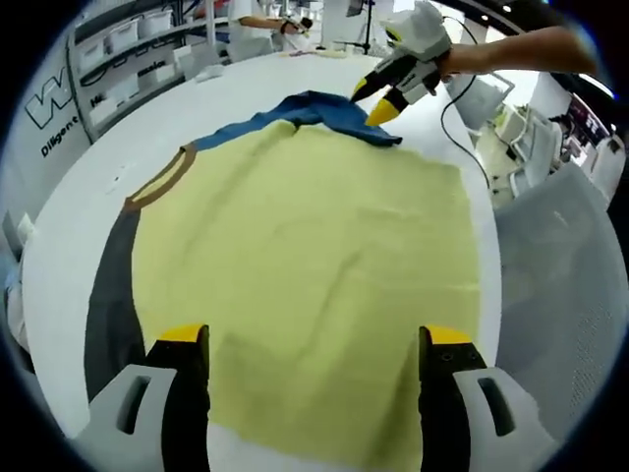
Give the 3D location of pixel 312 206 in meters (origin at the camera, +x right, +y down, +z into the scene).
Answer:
(-0.006, -0.028, 0.201)

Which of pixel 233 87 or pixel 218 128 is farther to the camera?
pixel 233 87

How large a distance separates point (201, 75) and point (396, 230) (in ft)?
3.231

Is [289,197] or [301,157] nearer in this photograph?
[289,197]

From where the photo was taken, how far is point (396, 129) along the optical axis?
0.322m

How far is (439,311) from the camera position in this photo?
0.482 feet

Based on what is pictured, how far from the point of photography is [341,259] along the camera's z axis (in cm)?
17.1

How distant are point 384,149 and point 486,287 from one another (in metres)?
0.225

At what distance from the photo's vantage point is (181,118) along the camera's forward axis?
1.140 feet

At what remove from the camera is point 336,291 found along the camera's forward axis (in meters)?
0.155

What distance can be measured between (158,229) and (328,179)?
19.6cm

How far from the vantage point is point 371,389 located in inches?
4.44

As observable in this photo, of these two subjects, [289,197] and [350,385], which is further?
[289,197]

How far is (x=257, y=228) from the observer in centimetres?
18.3

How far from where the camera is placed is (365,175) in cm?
23.5

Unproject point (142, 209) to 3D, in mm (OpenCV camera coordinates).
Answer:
(-217, -31, 187)

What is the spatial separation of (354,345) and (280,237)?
0.351ft
